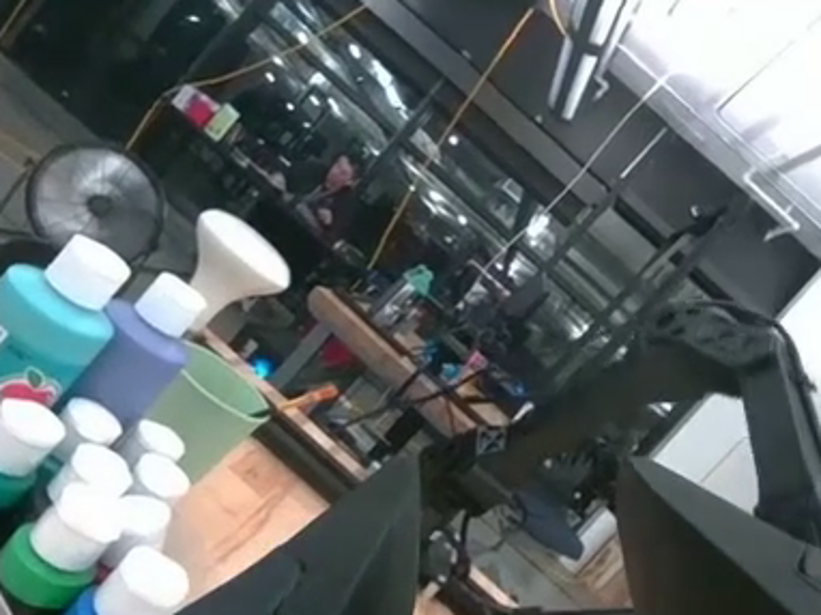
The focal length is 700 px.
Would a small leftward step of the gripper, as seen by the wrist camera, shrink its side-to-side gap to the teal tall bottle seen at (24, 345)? yes
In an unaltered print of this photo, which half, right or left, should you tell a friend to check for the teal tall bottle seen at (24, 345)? left
